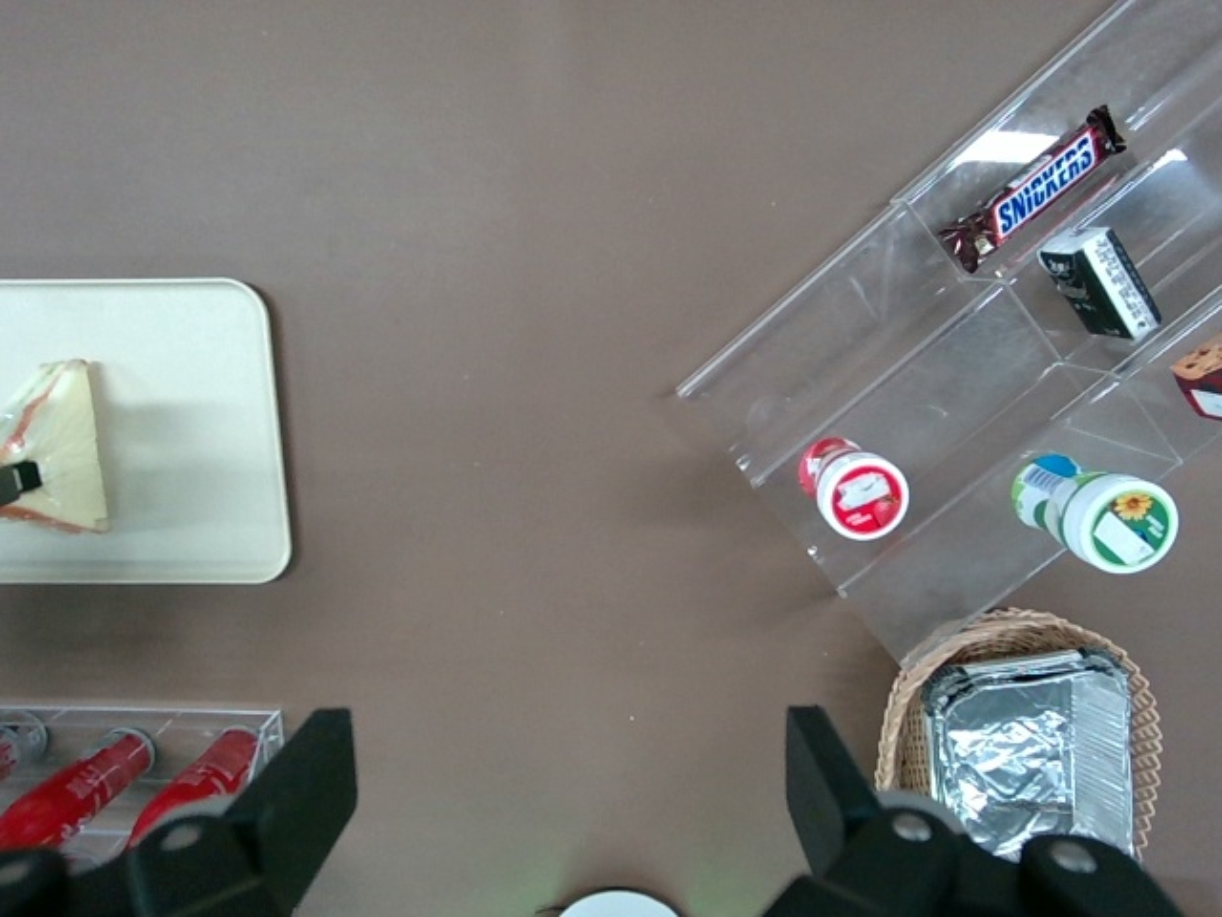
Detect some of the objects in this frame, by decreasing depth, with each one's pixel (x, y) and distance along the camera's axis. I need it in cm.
wicker basket: [902, 763], 62.3 cm
white tray: [184, 375], 62.3 cm
clear plastic organizer: [955, 377], 60.5 cm
white red container: [862, 495], 42.3 cm

